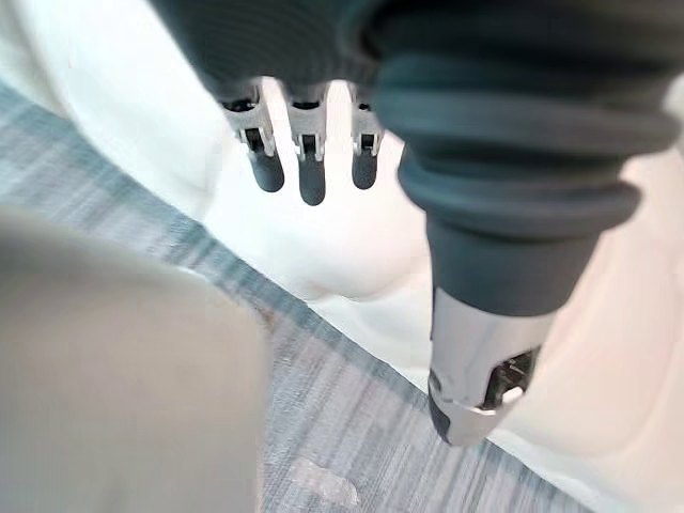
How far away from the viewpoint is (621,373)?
364 mm

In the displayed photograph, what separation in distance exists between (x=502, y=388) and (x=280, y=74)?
0.082 m

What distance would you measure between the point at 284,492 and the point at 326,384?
187 mm

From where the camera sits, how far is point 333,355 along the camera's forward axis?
0.634 metres

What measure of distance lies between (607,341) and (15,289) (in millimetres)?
465

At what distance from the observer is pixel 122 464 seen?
0.304 ft

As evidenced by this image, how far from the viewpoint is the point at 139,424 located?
0.326 feet

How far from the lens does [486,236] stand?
0.053m

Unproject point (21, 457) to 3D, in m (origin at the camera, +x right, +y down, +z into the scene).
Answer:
(-0.080, 0.047, 0.077)

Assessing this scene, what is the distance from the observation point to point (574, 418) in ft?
1.175

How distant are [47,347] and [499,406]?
118mm

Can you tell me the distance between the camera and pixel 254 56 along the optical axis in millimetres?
64

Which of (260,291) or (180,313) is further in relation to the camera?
(260,291)

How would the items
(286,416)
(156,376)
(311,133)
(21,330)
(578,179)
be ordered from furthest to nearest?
(286,416) > (311,133) > (156,376) > (21,330) > (578,179)

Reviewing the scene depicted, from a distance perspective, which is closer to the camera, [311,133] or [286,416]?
[311,133]

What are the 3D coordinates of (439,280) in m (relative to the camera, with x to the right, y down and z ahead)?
(0.018, 0.003, 0.065)

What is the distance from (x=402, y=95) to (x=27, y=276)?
117 mm

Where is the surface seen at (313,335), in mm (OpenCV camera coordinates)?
(-71, 135, 620)

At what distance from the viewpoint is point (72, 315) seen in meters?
0.097

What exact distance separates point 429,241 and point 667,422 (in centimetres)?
55.4

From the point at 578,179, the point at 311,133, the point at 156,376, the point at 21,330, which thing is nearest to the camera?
the point at 578,179

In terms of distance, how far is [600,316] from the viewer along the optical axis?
35.1 centimetres
